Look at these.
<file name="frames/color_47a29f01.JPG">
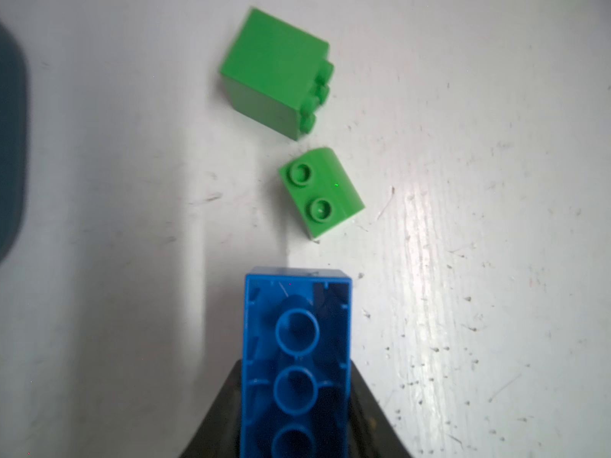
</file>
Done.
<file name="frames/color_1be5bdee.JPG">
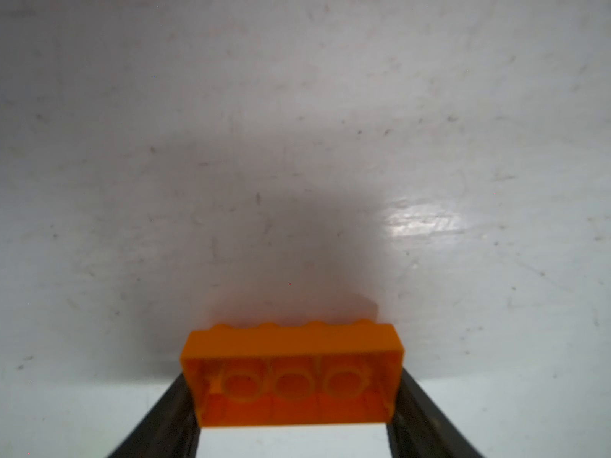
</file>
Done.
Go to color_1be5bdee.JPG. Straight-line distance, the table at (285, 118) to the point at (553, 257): 9 cm.
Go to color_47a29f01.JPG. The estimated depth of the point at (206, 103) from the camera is 14 cm.
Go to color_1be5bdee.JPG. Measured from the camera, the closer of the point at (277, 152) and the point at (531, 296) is the point at (277, 152).
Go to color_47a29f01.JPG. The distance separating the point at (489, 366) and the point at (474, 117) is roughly 12 cm.
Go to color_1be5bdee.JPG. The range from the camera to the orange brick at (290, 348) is 8 cm.
